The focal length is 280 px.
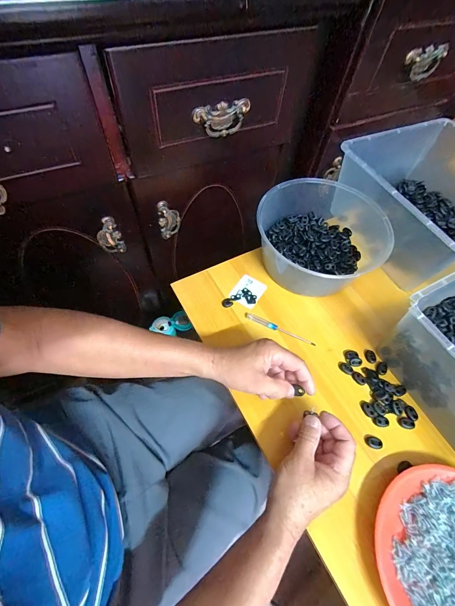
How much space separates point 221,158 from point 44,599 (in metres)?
0.57

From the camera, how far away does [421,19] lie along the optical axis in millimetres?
404

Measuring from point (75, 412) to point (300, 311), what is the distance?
402mm

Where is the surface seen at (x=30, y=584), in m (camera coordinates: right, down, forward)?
(-0.157, 0.226, 0.223)

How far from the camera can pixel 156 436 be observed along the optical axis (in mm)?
466

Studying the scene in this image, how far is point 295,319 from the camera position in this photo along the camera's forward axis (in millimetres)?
491

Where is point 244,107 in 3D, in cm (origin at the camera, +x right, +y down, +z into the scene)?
(2.5, -28.7, 40.9)

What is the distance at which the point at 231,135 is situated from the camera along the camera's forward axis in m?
0.44

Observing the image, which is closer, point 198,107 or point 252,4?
point 252,4

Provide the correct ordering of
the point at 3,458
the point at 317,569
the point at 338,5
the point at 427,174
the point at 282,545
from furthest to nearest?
the point at 427,174
the point at 317,569
the point at 338,5
the point at 282,545
the point at 3,458

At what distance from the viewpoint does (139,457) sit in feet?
1.39

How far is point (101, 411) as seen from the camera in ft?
1.45

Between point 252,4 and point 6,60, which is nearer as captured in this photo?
point 6,60

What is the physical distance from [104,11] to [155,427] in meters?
0.53

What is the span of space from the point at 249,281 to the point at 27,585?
0.45 meters

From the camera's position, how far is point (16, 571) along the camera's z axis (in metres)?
0.22

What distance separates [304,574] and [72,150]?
3.125 ft

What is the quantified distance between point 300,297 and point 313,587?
0.63m

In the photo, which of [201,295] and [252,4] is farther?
[201,295]

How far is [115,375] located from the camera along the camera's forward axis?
0.37 meters

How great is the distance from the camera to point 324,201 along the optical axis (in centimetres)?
60.4

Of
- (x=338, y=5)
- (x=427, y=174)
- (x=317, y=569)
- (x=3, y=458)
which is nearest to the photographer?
(x=3, y=458)

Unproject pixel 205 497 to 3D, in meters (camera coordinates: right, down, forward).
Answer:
(-0.036, 0.309, 0.443)
